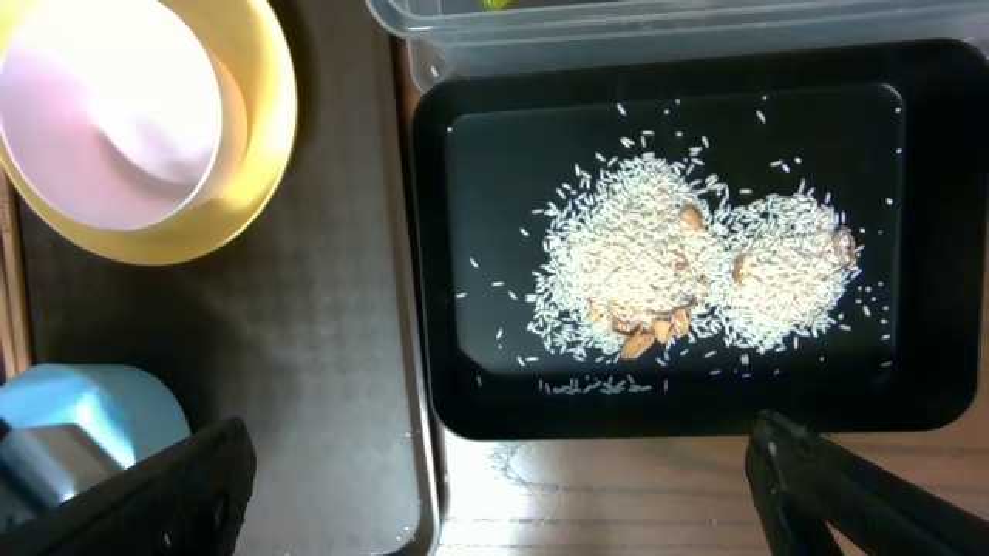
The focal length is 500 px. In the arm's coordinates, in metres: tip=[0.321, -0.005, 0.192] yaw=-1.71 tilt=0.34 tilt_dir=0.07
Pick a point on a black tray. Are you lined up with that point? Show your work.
Black tray: pixel (873, 108)
Going straight down, the gripper lands at: (517, 303)
Offset right in the picture ≈ 0.191 m
Offset up in the picture ≈ 0.109 m
Picture right, in the arm's axes = (cos(yaw), sin(yaw)) = (cos(-1.71), sin(-1.71)) = (-0.139, -0.990)
Picture up, in the arm's axes = (-sin(yaw), cos(yaw)) = (0.990, -0.139)
Move = offset right * picture right + offset up * picture up = 0.191 * (-0.139, -0.990) + 0.109 * (0.990, -0.139) = (0.081, -0.204) m
New position = tip + move = (0.321, -0.005) + (0.081, -0.204) = (0.402, -0.209) m
Distance to move = sqrt(0.081^2 + (-0.204)^2) = 0.219 m
Lined up (within 0.02 m)? 0.219 >= 0.02, so no
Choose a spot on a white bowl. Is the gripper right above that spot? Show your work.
White bowl: pixel (125, 116)
Going straight down, the gripper lands at: (517, 303)
Offset right in the picture ≈ -0.230 m
Offset up in the picture ≈ 0.110 m
Picture right, in the arm's axes = (cos(yaw), sin(yaw)) = (cos(-1.71), sin(-1.71)) = (-0.139, -0.990)
Picture up, in the arm's axes = (-sin(yaw), cos(yaw)) = (0.990, -0.139)
Move = offset right * picture right + offset up * picture up = -0.230 * (-0.139, -0.990) + 0.110 * (0.990, -0.139) = (0.141, 0.212) m
New position = tip + move = (0.321, -0.005) + (0.141, 0.212) = (0.462, 0.207) m
Distance to move = sqrt(0.141^2 + 0.212^2) = 0.255 m
Lined up (within 0.02 m)? 0.255 >= 0.02, so no
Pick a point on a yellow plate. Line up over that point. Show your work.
Yellow plate: pixel (235, 23)
Going straight down, the gripper lands at: (517, 303)
Offset right in the picture ≈ -0.160 m
Offset up in the picture ≈ 0.159 m
Picture right, in the arm's axes = (cos(yaw), sin(yaw)) = (cos(-1.71), sin(-1.71)) = (-0.139, -0.990)
Picture up, in the arm's axes = (-sin(yaw), cos(yaw)) = (0.990, -0.139)
Move = offset right * picture right + offset up * picture up = -0.160 * (-0.139, -0.990) + 0.159 * (0.990, -0.139) = (0.180, 0.136) m
New position = tip + move = (0.321, -0.005) + (0.180, 0.136) = (0.501, 0.131) m
Distance to move = sqrt(0.180^2 + 0.136^2) = 0.226 m
Lined up before the move (within 0.02 m)? 0.226 >= 0.02, so no
